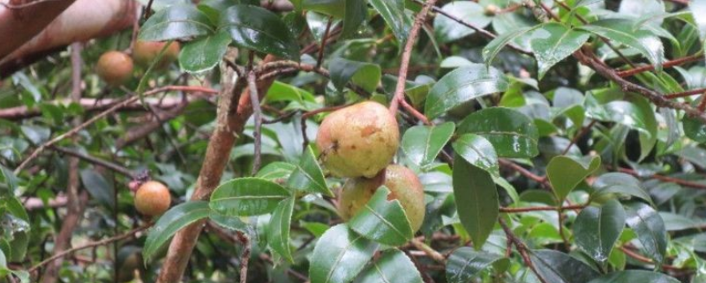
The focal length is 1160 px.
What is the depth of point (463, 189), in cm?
77.3
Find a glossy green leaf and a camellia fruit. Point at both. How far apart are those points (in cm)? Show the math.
Glossy green leaf: at (475, 200), depth ≈ 77.6 cm
Camellia fruit: at (397, 188), depth ≈ 72.7 cm
Gap across the image ≈ 5.5 cm
Depth gap = 77.6 - 72.7 = 4.9 cm
Distance = √(gap across the image² + depth gap²) = √(5.5² + 4.9²) = 7.4 cm
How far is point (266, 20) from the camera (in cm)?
83.3
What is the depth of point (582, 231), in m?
0.859
